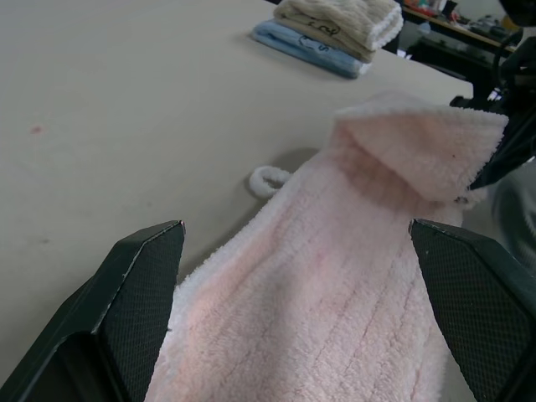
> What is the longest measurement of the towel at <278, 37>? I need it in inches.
around 6.7 inches
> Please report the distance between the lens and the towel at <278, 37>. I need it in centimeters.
around 47.5 centimeters
